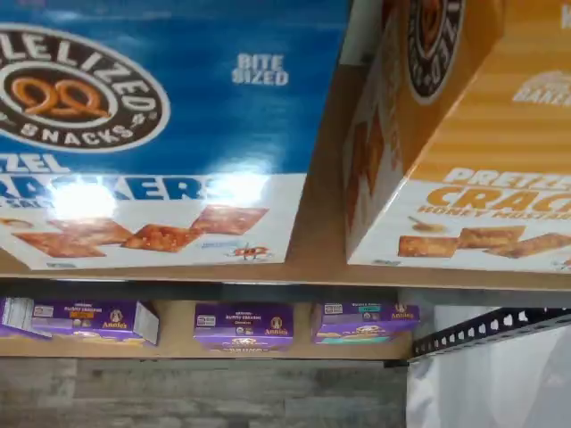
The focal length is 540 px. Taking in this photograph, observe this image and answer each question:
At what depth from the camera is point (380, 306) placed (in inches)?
30.82

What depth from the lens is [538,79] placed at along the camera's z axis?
0.432ft

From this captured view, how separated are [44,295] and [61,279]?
0.042 metres

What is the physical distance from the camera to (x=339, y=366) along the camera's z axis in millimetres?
1021

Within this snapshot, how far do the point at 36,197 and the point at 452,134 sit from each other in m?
0.149

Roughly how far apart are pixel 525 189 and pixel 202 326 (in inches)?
24.20

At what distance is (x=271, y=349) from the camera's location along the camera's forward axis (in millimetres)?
884

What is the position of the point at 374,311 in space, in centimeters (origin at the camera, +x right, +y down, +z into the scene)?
(11.8, 12.8, 78.1)

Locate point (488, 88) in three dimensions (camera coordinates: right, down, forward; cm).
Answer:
(4.9, -3.4, 13.6)

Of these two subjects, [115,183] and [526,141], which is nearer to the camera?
[526,141]

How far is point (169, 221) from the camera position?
0.751ft

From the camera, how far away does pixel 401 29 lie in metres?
0.203

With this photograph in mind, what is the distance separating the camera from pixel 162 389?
992 mm

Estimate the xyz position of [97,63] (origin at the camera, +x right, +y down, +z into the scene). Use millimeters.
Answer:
(-46, -38, 129)

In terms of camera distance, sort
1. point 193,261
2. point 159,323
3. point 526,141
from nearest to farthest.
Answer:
point 526,141 → point 193,261 → point 159,323

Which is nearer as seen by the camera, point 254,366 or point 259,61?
point 259,61

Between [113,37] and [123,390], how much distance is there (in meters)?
0.973

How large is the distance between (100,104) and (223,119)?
0.033 metres

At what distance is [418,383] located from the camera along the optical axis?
959mm

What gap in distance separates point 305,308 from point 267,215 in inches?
30.32

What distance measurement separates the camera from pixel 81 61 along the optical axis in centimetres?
12.8

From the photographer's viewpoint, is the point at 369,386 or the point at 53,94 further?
the point at 369,386

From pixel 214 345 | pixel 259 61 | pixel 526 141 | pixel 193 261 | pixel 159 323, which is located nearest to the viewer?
pixel 259 61
